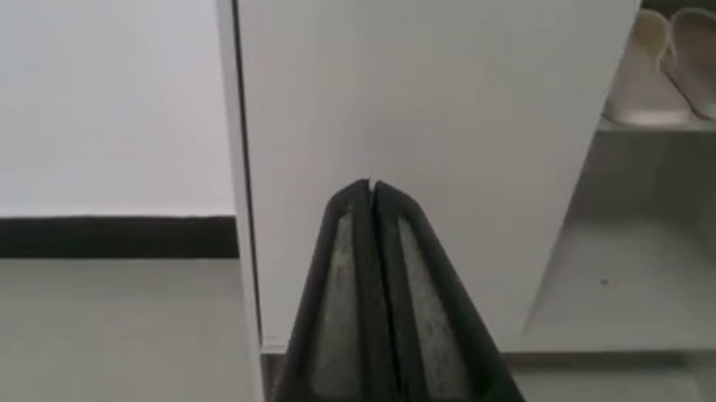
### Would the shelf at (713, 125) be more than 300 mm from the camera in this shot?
yep

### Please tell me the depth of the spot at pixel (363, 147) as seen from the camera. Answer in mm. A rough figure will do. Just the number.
409

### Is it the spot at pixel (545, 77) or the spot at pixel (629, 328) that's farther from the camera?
spot at pixel (629, 328)

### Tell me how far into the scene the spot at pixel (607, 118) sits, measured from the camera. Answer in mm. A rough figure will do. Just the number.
481

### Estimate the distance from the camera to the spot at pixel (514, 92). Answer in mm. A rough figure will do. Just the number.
397

